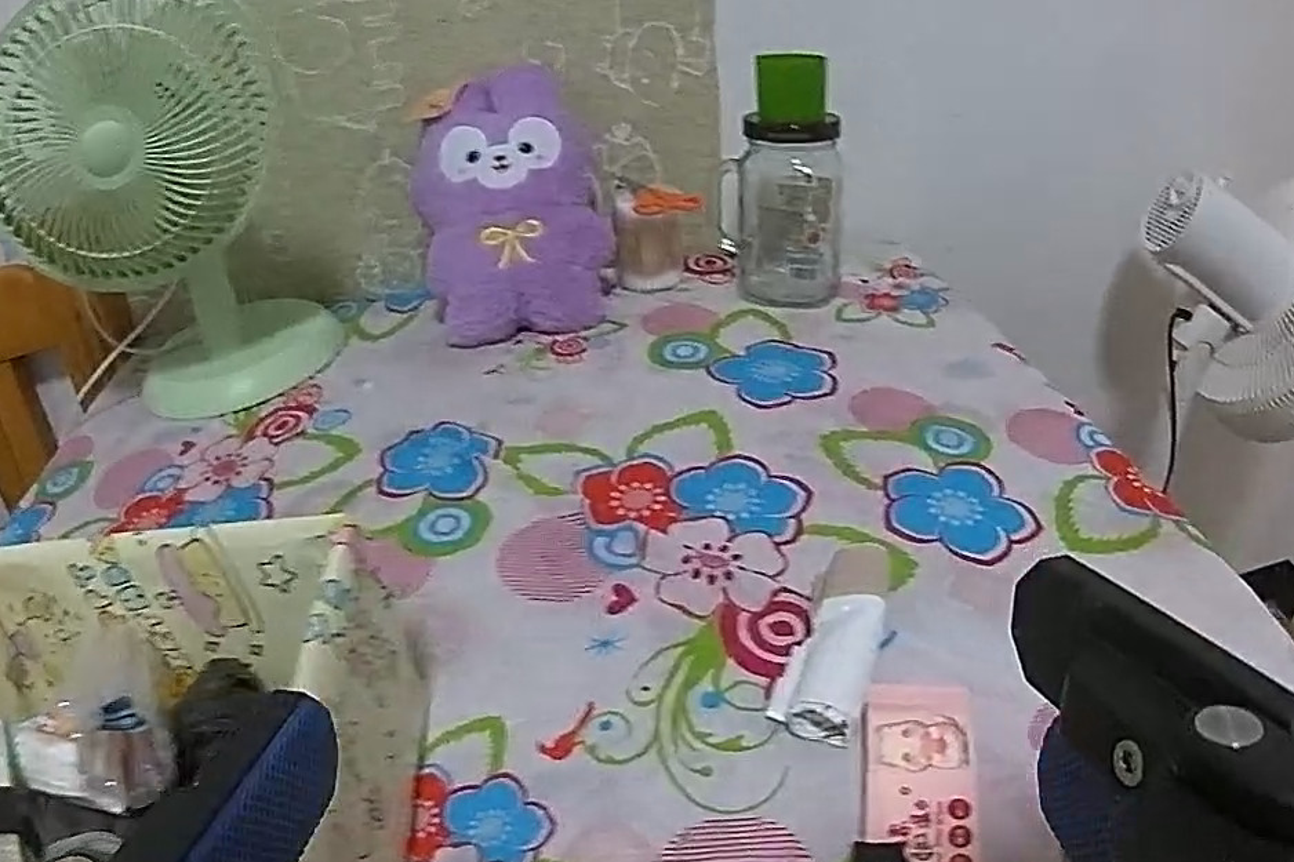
Can you estimate how far the pale yellow cartoon-print fabric box seen at column 286, row 597 is from the green desk fan seen at column 124, row 99 (cm)? Round it. Answer in JSON.
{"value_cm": 34}

Which is farther from the spot the photo was taken from, the green desk fan or the pale yellow cartoon-print fabric box? Answer in JSON.
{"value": "green desk fan"}

Could you tell me whether the purple plush toy would fit into a gap 5.6cm wide? Answer in JSON.
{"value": false}

Work out how far the purple plush toy is from the camera's viewpoint. [cm] Round it. Answer in JSON.
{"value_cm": 58}

